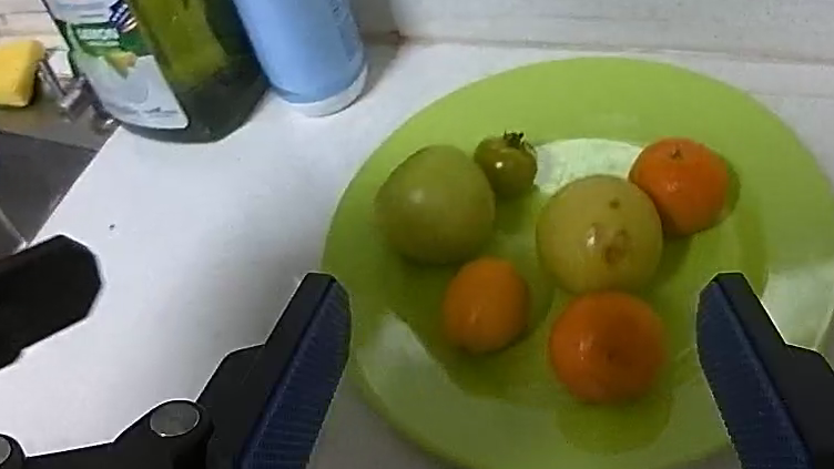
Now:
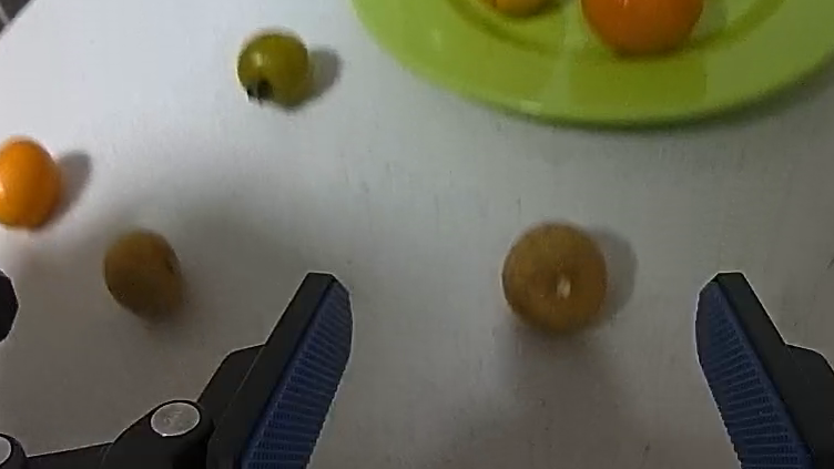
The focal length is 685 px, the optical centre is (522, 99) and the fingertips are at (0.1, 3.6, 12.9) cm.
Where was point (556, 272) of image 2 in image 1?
out of view
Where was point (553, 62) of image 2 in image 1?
[526, 411]
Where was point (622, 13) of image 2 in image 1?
[588, 374]
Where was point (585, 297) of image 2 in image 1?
out of view
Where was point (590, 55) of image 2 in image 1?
[561, 397]
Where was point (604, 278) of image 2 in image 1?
out of view
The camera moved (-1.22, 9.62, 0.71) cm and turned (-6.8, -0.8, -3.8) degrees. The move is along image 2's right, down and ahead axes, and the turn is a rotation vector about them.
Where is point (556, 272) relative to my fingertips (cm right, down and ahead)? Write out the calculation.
Match in image 1: out of view, so can't triangulate
Depth by eye ≈ 16.5 cm
Right of the camera = (x − centre x) × depth ÷ focal length = (556 − 522) × 16.5 ÷ 685 = 0.8 cm
Down from the camera = (y − centre y) × depth ÷ focal length = (272 − 99) × 16.5 ÷ 685 = 4.2 cm
From the fingertips = (right, down, depth) − fingertips = (0.8, 4.2, 16.5) − (0.1, 3.6, 12.9) = (0.7, 0.6, 3.6) cm
Between the fingers? no
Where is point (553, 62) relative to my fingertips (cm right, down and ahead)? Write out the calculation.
Match in image 1: (526, 411)
Lens distortion: too large to triangulate
Depth by eye ≈ 23.3 cm
Right of the camera = (x − centre x) × depth ÷ focal length = (553 − 522) × 23.3 ÷ 685 = 1.1 cm
Down from the camera = (y − centre y) × depth ÷ focal length = (62 − 99) × 23.3 ÷ 685 = -1.3 cm
From the fingertips = (right, down, depth) − fingertips = (1.1, -1.3, 23.3) − (0.1, 3.6, 12.9) = (1.0, -4.9, 10.4) cm
Between the fingers? no
